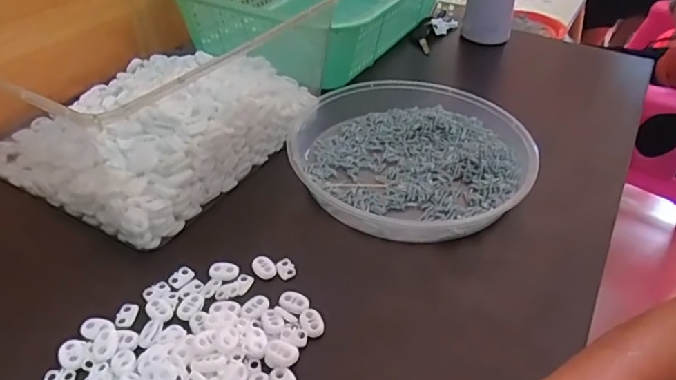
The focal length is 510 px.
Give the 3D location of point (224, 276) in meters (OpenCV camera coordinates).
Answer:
(-0.088, 0.067, 0.406)

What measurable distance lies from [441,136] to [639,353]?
307 millimetres

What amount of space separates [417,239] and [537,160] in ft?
0.489

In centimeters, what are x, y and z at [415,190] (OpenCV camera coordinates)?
(7.3, 0.0, 48.1)

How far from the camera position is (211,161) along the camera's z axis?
0.444 metres

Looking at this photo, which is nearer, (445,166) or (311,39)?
(445,166)

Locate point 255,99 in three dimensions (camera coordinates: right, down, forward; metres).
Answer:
(-0.074, -0.082, 0.466)

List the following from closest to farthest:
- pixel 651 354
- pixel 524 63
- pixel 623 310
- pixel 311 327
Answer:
1. pixel 651 354
2. pixel 311 327
3. pixel 524 63
4. pixel 623 310

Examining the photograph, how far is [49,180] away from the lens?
0.458 m

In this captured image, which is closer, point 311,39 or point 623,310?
point 311,39

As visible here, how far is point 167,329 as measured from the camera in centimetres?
36.3

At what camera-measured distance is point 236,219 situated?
0.463 m

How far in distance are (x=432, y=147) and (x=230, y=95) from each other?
0.211 metres

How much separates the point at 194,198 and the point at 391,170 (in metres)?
0.190

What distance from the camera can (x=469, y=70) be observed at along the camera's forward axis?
79.3 cm

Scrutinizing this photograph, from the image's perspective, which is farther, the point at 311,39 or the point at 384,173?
the point at 311,39

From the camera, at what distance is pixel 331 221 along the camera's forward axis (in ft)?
1.492

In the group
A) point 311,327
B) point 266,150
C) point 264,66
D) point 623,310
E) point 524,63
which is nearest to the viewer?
point 311,327

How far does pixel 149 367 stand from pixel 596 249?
0.369m

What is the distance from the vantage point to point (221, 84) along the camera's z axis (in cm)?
48.0

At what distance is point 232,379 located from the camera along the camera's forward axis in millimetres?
327

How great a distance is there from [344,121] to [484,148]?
6.24 inches

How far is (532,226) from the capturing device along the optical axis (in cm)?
44.1
